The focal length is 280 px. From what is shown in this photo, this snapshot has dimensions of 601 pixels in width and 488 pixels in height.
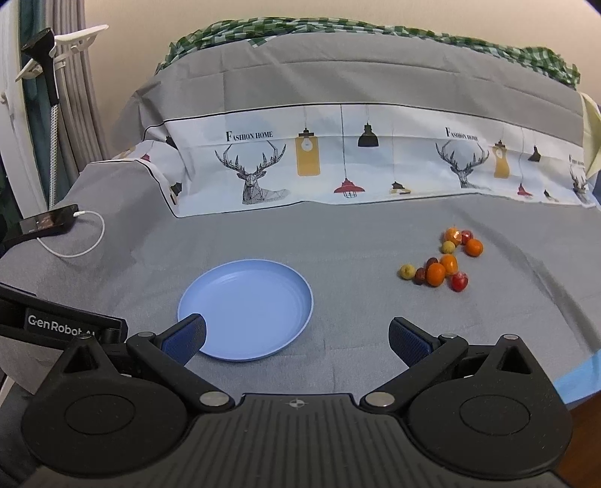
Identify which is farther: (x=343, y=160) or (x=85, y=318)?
(x=343, y=160)

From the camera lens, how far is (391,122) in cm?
66.9

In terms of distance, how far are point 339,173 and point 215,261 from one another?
41.1 cm

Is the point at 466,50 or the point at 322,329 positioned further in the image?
the point at 466,50

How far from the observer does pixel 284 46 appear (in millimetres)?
610

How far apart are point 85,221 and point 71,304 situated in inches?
5.78

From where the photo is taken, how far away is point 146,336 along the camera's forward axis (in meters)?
0.09

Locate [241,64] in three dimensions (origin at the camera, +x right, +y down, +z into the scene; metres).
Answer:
(-0.155, -0.509, 0.629)

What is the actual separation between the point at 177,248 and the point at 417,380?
1.823 ft

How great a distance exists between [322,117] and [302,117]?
54mm

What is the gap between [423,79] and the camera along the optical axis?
61.5cm

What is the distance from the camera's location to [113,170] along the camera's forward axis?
497mm

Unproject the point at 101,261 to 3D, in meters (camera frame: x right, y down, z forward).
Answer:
(-0.328, 0.015, 0.387)

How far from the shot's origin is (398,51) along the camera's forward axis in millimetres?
597

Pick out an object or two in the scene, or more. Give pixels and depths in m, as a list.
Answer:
- green checked fabric (358, 26): 0.633 m
- round light-blue plastic plate (246, 309): 0.405 m

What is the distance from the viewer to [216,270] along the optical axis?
1.484 ft

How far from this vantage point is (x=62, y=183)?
0.69 meters

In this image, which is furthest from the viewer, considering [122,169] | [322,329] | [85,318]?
[122,169]
